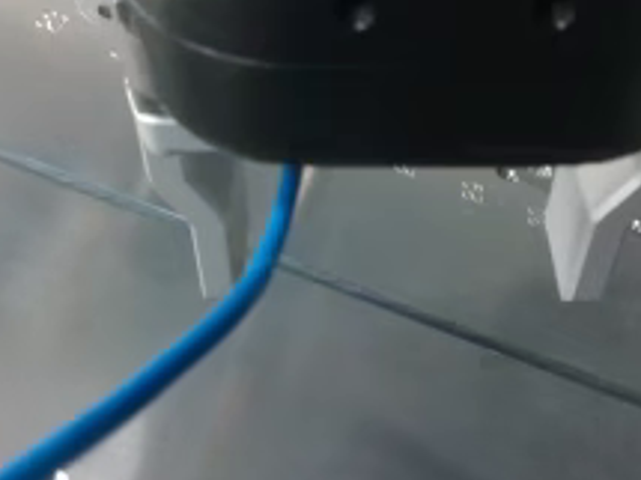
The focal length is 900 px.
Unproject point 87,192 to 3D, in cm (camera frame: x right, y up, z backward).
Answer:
(-5.0, 1.0, -19.7)

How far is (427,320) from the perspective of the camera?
0.672 feet

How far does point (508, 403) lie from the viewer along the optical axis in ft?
0.638

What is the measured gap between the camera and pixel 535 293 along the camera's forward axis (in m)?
0.225

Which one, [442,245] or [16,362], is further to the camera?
[442,245]

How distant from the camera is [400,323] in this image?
0.201 meters

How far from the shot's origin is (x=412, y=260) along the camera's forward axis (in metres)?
0.218

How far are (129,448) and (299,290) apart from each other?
5.6 cm

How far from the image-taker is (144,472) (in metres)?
0.153

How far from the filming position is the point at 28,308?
0.170 metres

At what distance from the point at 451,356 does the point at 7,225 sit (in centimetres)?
9.7

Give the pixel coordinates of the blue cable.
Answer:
(141,386)

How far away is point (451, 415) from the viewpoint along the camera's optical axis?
0.186 m

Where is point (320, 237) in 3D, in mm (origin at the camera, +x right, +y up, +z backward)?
(0, 1, -213)

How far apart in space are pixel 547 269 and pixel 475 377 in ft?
0.164

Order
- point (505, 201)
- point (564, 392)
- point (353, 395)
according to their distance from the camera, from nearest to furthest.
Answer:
point (353, 395)
point (564, 392)
point (505, 201)

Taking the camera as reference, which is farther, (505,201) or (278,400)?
(505,201)

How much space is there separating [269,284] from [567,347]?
74 millimetres
